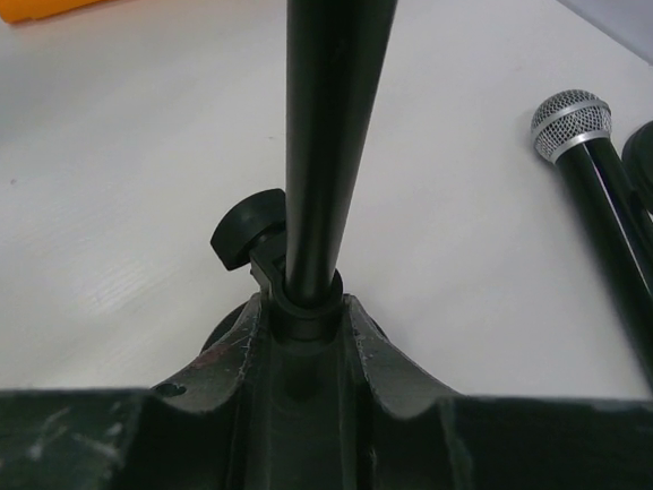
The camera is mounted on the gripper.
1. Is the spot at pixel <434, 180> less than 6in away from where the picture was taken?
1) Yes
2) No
2)
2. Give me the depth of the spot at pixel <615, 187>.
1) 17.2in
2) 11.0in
2)
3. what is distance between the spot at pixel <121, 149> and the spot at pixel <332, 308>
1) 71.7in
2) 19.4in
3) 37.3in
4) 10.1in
4)
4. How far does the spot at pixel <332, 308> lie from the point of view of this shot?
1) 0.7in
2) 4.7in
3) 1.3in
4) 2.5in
2)
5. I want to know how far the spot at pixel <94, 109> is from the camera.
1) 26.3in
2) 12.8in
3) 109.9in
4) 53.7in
2)
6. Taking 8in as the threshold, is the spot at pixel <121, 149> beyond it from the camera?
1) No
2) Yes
2)
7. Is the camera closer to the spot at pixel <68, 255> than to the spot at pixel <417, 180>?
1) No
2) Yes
2)
